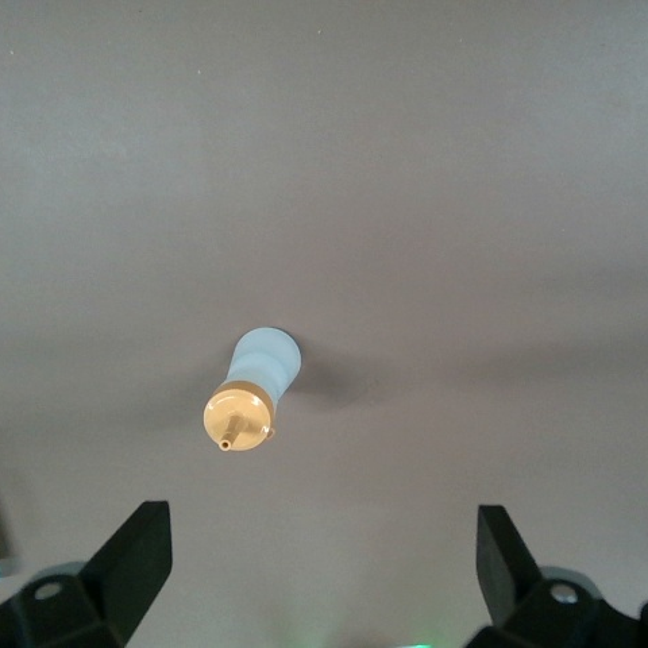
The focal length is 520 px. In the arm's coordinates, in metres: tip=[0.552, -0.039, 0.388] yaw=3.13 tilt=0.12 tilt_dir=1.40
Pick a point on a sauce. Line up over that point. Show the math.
Sauce: pixel (251, 393)
Where the gripper would land: (355, 296)
Gap right in the picture ~ -0.077 m
Gap up in the picture ~ -0.049 m
Picture right, in the arm's axes = (cos(yaw), sin(yaw)) = (cos(3.13), sin(3.13)) = (-1.000, 0.012)
Picture up, in the arm's axes = (-sin(yaw), cos(yaw)) = (-0.012, -1.000)
Move = gap right * picture right + gap up * picture up = -0.077 * (-1.000, 0.012) + (-0.049) * (-0.012, -1.000) = (0.078, 0.048) m
Target = tip + move = (0.552, -0.039) + (0.078, 0.048) = (0.630, 0.009) m
Length of the move = sqrt(0.078**2 + 0.048**2) = 0.092 m
Lined up before the move (within 0.02 m)? 0.092 >= 0.02, so no
